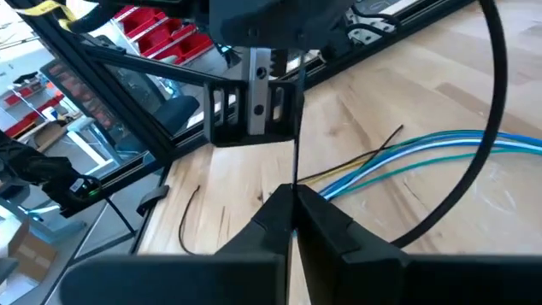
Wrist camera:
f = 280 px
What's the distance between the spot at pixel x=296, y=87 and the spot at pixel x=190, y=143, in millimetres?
376 mm
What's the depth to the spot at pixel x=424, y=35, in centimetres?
41.0 cm
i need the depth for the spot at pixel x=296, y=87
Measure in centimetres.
16.7 cm
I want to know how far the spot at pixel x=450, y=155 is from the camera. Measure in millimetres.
229 mm
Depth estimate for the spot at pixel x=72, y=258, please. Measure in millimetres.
2135 mm
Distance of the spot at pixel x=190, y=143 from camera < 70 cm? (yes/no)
Yes
